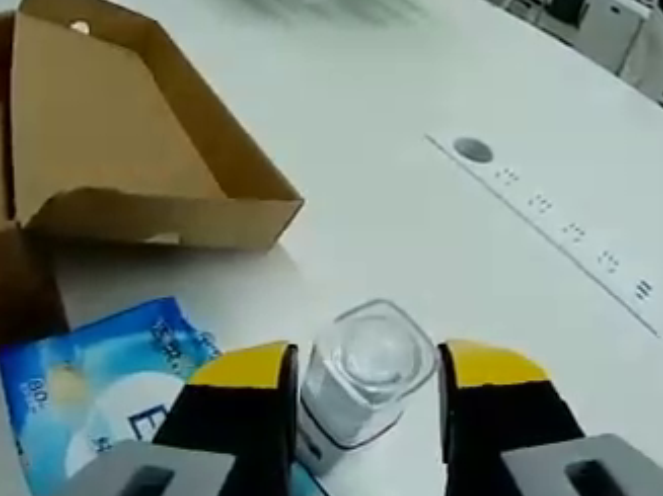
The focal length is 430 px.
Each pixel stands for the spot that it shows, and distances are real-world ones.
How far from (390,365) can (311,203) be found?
217mm

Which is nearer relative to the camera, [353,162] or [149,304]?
[149,304]

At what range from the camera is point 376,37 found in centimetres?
55.4

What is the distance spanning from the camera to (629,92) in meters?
0.63

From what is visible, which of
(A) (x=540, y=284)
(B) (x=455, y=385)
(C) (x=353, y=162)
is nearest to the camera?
(B) (x=455, y=385)

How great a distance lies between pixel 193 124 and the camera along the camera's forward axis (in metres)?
0.32

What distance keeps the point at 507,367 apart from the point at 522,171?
341 millimetres

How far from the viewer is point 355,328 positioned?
0.12 m

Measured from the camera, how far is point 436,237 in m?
0.31

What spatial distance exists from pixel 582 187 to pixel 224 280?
0.36 meters

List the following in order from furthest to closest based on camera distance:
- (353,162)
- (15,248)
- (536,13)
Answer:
(536,13), (353,162), (15,248)

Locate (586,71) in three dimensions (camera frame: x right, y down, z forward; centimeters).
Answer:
(48.3, -31.4, 65.1)

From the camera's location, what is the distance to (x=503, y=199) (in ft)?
1.15

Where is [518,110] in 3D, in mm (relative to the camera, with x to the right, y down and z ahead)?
(232, -165, 474)

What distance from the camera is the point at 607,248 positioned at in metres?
0.33

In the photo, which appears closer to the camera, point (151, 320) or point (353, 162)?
point (151, 320)

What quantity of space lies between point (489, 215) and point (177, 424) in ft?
1.02

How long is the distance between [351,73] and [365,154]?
0.510 feet

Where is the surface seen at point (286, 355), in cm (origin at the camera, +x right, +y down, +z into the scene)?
(-1.2, 2.8, 10.7)

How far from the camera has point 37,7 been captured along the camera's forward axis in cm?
28.5

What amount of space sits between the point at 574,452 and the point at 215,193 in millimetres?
263

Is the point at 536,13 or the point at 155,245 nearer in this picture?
the point at 155,245

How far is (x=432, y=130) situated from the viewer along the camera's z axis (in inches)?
16.04
